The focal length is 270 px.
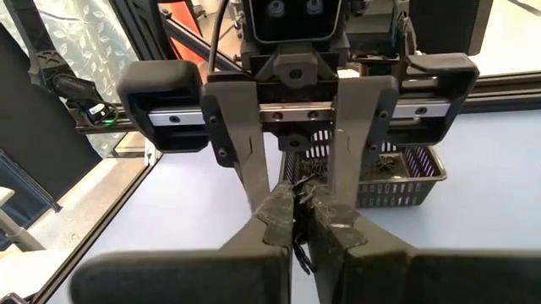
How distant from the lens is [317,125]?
16.2 cm

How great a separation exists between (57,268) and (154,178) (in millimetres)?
160

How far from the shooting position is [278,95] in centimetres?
15.2

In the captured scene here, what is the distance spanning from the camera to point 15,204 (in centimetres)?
163.5

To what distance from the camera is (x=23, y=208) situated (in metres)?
1.66

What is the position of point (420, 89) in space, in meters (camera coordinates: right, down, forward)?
(0.082, -0.034, 0.148)

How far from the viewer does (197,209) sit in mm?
355

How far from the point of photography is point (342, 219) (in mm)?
73

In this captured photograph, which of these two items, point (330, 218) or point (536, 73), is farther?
point (536, 73)

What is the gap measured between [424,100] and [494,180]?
0.709ft

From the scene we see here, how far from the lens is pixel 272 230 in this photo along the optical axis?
0.07 metres

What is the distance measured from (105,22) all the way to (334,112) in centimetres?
241.7

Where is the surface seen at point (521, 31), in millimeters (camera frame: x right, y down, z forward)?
(2127, -1015, 2301)

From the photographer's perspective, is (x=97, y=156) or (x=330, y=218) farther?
(x=97, y=156)

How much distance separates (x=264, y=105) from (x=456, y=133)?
317 millimetres

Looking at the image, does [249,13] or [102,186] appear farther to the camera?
[102,186]

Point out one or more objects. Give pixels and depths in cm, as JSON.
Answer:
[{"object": "basket-like tray", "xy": [406, 182], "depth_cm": 25.3}]

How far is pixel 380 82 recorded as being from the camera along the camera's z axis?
126 millimetres
